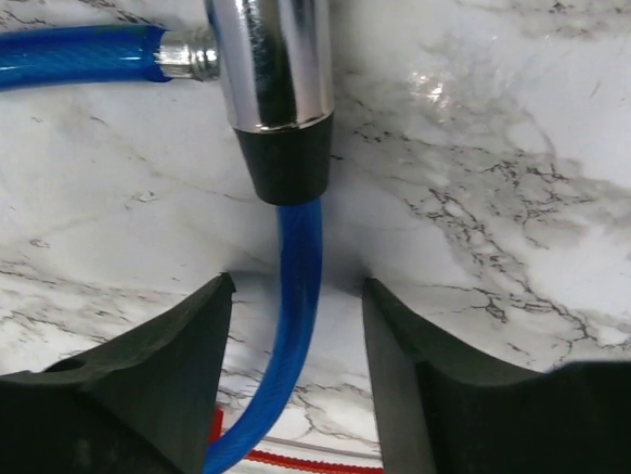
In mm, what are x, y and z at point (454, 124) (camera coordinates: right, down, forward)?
(38, -31, 115)

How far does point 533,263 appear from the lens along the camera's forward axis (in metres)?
0.145

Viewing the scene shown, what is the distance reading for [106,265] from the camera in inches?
5.74

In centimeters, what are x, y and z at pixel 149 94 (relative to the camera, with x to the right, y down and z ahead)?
(-4.3, -3.7, 11.0)

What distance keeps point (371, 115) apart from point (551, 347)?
5.05 inches

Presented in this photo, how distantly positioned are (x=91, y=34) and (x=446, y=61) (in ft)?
0.275

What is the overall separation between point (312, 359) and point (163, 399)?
0.406 feet

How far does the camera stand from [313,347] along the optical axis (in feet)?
0.569

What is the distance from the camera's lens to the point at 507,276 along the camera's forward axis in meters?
0.149

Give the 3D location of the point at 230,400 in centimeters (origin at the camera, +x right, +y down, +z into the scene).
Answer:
(-2.1, 4.1, 10.5)

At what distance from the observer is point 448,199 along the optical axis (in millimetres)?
129

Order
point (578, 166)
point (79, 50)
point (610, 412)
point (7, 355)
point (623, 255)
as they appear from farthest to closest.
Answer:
point (7, 355), point (623, 255), point (578, 166), point (79, 50), point (610, 412)

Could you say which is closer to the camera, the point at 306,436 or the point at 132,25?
the point at 132,25

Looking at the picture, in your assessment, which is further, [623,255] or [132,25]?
[623,255]

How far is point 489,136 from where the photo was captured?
0.383 feet

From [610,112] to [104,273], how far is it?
0.164 metres

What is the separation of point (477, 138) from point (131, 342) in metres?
0.101

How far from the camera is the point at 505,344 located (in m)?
0.172

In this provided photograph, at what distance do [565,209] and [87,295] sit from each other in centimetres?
16.6

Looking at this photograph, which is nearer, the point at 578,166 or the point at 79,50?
the point at 79,50

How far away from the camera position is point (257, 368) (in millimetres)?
181

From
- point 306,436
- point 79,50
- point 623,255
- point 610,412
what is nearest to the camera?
point 610,412

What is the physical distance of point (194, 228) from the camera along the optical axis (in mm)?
136
